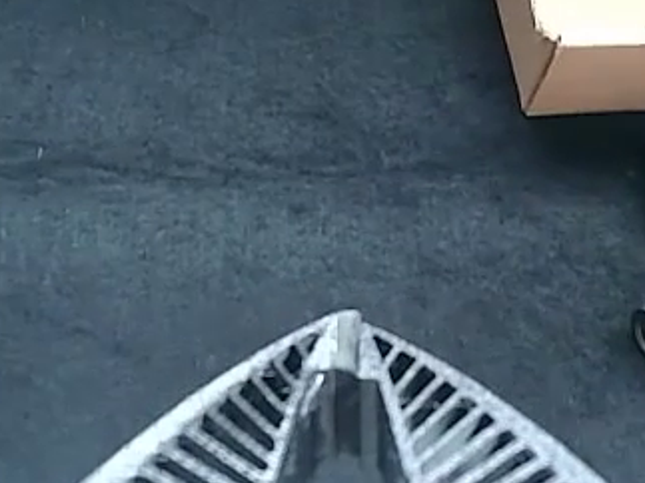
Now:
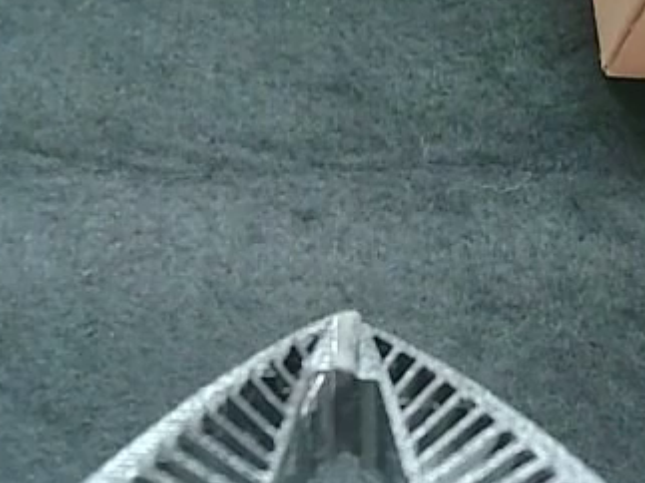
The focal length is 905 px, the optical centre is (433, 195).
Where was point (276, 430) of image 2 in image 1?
on the gripper
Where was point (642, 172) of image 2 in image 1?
[548, 173]
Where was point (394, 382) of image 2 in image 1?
on the gripper
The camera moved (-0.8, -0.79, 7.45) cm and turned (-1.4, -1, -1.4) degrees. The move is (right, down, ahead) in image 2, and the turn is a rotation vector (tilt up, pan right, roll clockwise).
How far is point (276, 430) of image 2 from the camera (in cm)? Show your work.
Same point in image 1: it moves with the camera, so can't triangulate
Depth ≈ 10.8 cm
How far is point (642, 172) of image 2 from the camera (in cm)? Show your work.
Same point in image 1: (548, 173)
Lens distortion: small
Corrected for the turn = (548, 173) rotated by (1.4, 1, 1.4) degrees = (565, 154)
Shift in x = 565 - 642 = -77 px
Pixels from centre = 565 - 433 = 132 px
Depth = (focal length · move right - pixels from centre · move ahead) / shift = (905 · (-0.8) - 132 · 7.45) / (-77) = (-724 - 983.4) / (-77) = -1707.4 / (-77) = 22.2 cm
